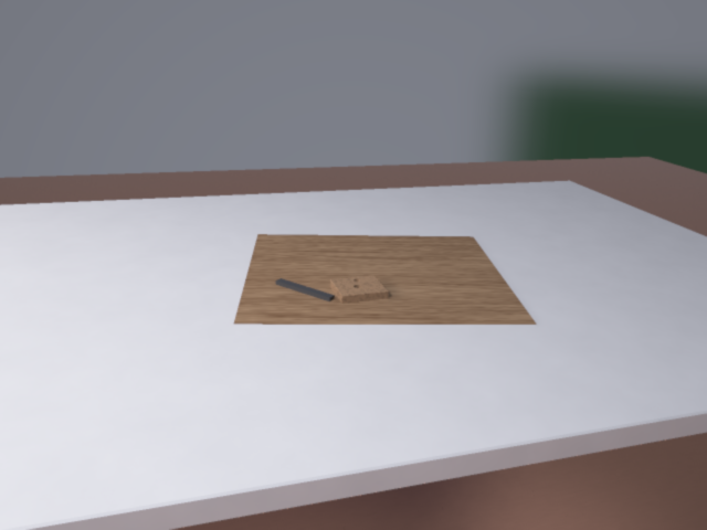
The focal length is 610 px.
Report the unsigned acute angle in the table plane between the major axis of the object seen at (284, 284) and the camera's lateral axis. 34°
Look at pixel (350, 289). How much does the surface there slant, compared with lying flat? 3°
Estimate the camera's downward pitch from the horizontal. 22°
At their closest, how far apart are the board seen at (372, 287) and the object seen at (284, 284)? 0.6 centimetres
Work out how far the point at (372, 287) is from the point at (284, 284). 12.5 centimetres
